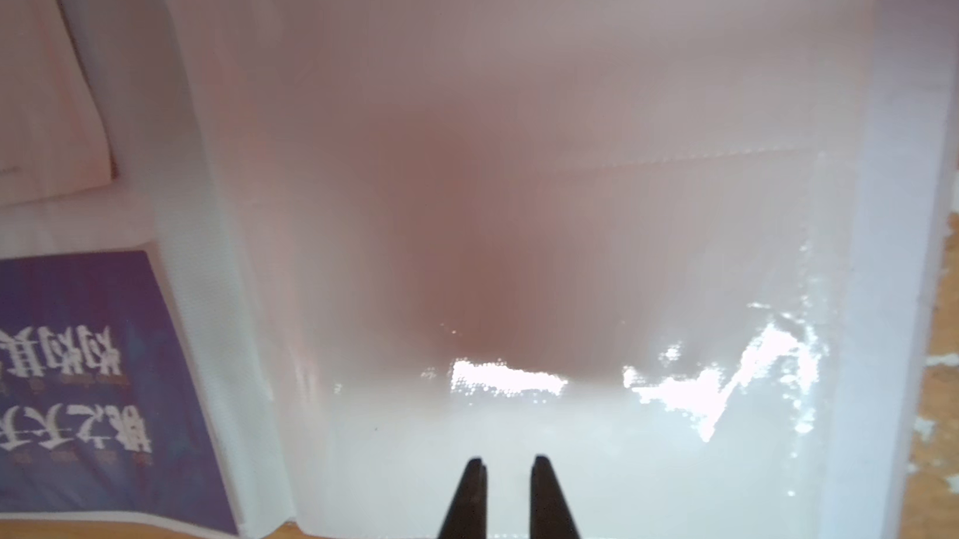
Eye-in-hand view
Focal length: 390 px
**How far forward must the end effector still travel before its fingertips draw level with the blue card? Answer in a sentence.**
Depth-wise, along the approach, the blue card lies in front of the fingers by 2.2 in.

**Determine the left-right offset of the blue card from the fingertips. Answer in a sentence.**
The left/right displacement of the blue card relative to the tool tip is 6.7 in left.

